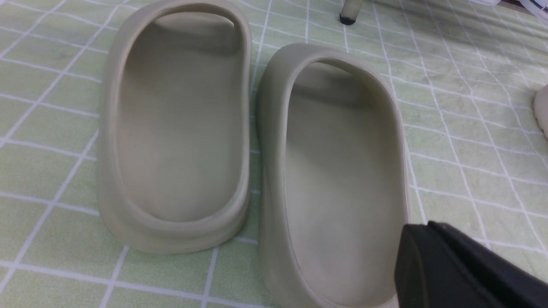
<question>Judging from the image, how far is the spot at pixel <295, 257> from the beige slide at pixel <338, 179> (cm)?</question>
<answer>About 8.3 centimetres.</answer>
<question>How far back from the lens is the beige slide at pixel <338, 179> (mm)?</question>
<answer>About 260 millimetres.</answer>
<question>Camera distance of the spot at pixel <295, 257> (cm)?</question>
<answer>About 19.2 centimetres.</answer>
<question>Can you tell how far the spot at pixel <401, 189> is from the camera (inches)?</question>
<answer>About 9.5 inches.</answer>
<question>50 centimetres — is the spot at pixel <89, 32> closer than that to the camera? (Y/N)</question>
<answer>Y.</answer>
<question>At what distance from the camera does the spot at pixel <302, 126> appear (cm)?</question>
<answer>About 28.7 centimetres.</answer>
